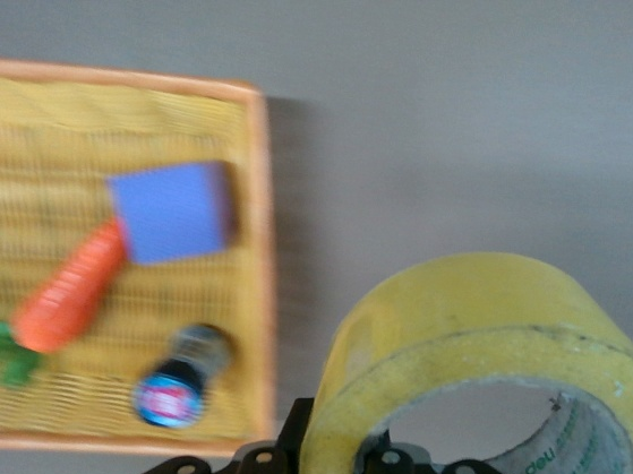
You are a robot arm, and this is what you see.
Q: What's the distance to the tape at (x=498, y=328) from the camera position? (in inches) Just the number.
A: 4.0
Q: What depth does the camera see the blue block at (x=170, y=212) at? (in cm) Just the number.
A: 29.2
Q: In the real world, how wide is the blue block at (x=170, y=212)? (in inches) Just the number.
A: 2.8
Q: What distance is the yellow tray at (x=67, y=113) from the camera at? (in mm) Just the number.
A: 310
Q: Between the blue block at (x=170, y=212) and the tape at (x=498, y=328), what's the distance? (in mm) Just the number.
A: 256
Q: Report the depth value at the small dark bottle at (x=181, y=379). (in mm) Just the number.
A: 307
